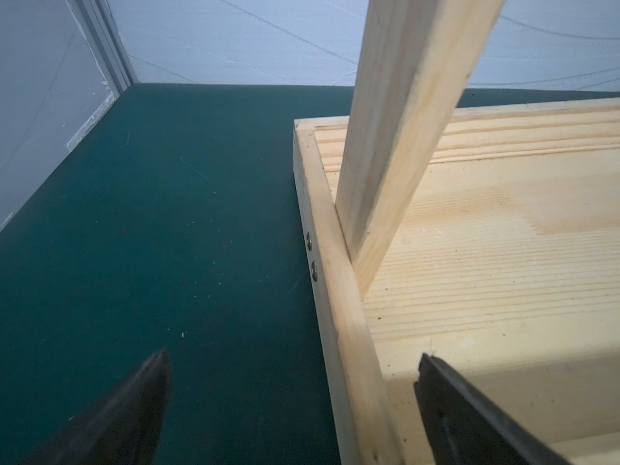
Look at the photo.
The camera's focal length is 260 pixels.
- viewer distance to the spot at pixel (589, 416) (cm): 14
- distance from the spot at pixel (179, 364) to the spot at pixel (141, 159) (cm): 21
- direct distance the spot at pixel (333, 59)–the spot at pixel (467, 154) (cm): 21
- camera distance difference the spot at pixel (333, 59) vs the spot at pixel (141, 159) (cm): 9
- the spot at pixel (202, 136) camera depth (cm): 29
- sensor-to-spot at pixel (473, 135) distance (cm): 25
